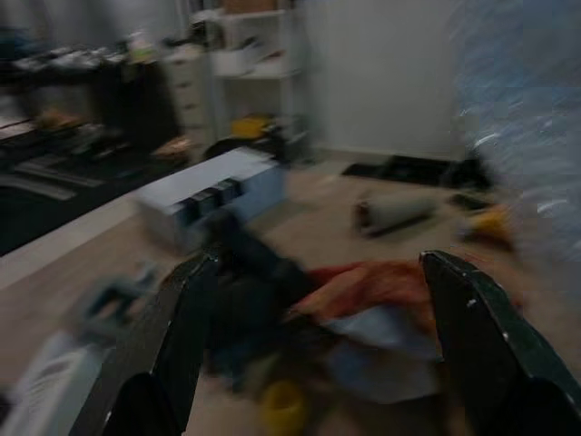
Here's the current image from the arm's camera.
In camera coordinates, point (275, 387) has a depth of nine inches.
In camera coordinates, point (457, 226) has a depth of sixteen inches.
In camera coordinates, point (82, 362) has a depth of ten inches.
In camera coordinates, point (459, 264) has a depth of four inches.
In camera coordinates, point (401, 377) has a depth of nine inches.
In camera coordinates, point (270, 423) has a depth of nine inches.
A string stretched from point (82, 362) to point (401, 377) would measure eight inches.
